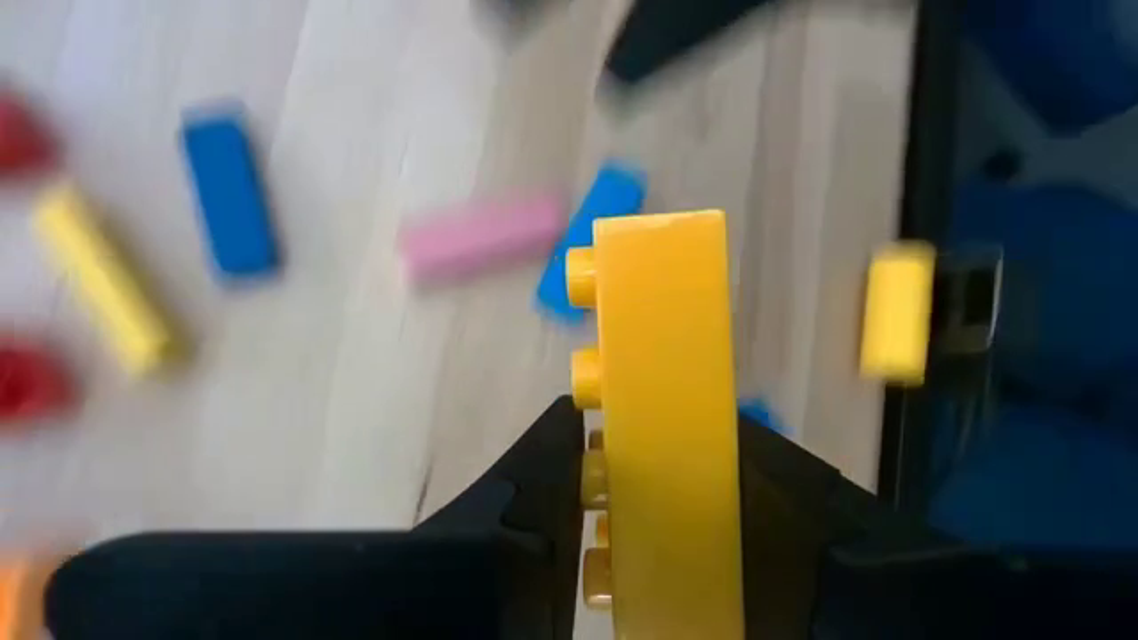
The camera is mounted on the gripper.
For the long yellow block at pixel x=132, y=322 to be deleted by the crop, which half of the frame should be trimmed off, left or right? left
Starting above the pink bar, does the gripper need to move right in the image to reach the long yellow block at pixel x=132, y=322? no
